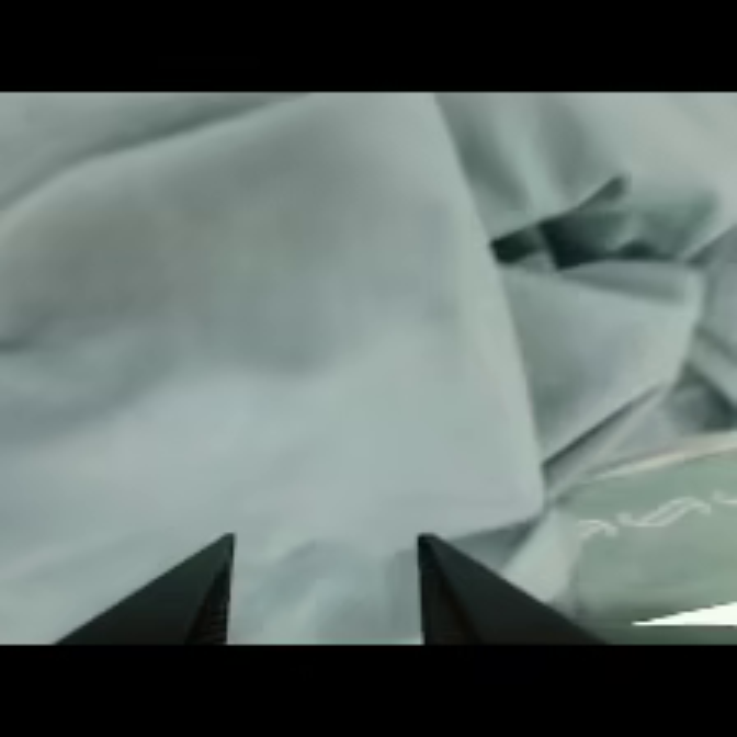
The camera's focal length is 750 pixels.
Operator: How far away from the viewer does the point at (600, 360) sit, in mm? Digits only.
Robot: 282
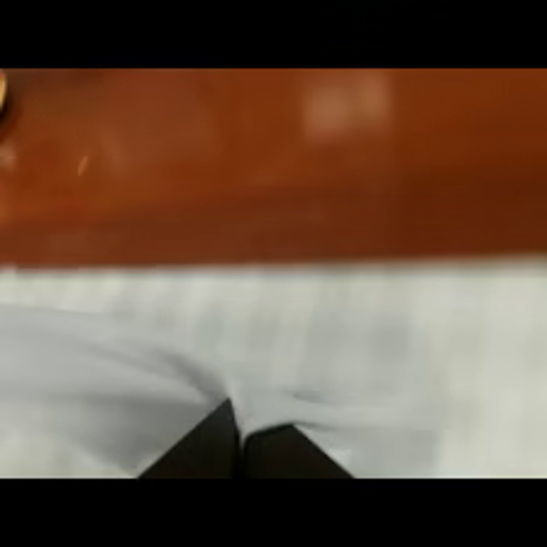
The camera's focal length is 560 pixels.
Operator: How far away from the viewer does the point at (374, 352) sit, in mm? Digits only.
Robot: 607
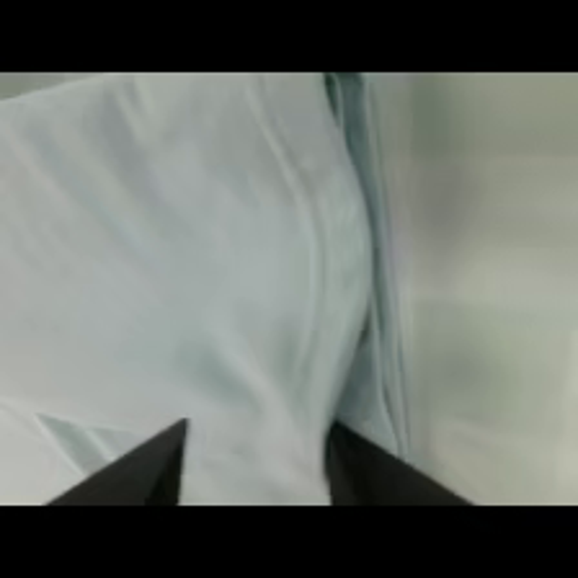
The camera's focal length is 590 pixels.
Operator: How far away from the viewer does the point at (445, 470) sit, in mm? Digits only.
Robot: 204
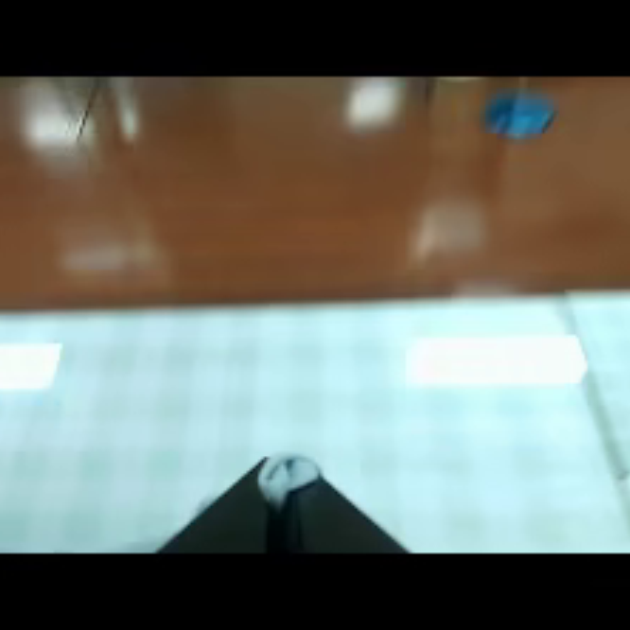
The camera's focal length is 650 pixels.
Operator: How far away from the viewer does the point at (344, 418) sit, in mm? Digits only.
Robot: 742
